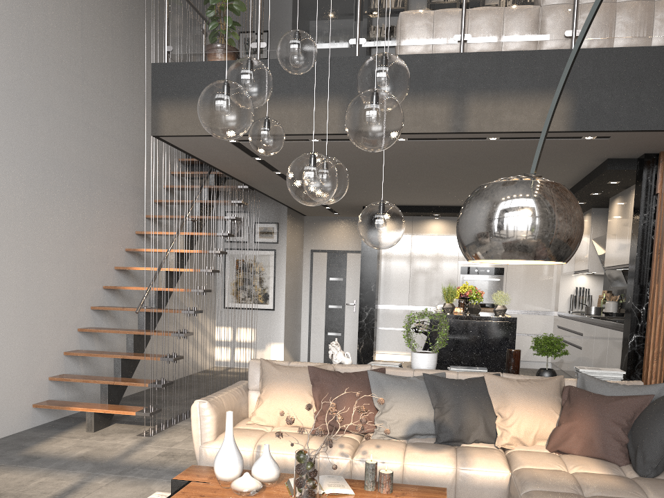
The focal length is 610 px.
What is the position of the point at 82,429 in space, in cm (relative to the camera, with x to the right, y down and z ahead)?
(-234, 167, 549)

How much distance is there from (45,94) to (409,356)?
6.20 metres

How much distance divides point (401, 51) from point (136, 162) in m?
3.79

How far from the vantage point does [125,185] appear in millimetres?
7305

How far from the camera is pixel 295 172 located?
2.78m

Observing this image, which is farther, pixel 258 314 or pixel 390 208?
pixel 258 314

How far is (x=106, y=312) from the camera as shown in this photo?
6.80 metres

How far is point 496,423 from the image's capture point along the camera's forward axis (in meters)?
3.99

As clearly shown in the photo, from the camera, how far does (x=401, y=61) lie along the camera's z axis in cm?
279

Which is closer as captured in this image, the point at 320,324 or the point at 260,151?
the point at 260,151

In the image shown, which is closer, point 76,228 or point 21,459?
point 21,459

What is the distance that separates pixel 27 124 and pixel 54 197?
2.28ft

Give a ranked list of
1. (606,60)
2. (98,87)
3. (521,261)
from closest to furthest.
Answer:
(521,261) → (606,60) → (98,87)

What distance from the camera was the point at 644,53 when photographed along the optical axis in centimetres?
475

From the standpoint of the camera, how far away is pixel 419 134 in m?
5.08

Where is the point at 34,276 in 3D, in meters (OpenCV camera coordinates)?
(-2.75, 0.26, 5.63)

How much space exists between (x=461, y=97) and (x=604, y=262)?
135 inches

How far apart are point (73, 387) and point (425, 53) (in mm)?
4632

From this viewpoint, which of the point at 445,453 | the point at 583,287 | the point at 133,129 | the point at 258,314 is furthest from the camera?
the point at 258,314

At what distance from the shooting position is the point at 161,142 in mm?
8239

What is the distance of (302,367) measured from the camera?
14.7 ft

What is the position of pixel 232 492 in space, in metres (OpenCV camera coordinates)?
(-0.50, 1.22, 2.92)

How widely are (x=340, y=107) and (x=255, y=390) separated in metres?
2.38
